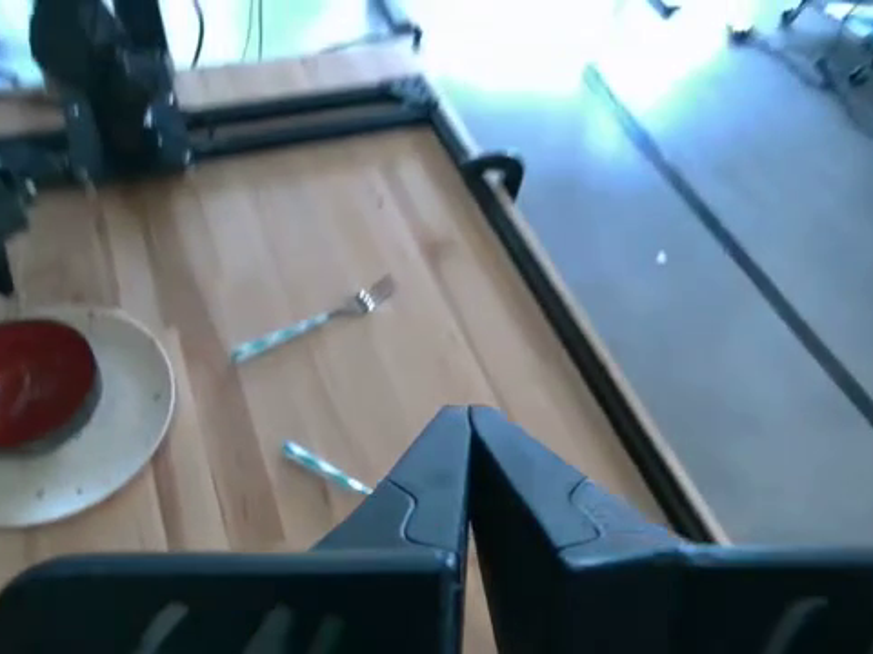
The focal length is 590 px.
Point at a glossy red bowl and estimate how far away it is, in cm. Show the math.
Location: (11, 400)
Opposite edges: (13, 322), (13, 451)
Size in the image = 451 - 322 = 129 px
Actual size ≈ 10.5 cm
Distance from the camera = focal length · actual size / size in the image = 590 · 10.5 / 129 = 48.0 cm
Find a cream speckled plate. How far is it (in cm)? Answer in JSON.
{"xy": [2, 491], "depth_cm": 47.0}
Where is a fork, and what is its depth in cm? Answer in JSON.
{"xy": [371, 297], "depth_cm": 62.6}
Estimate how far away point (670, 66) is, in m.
2.576
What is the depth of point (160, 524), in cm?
47.3
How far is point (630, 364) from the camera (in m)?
1.680
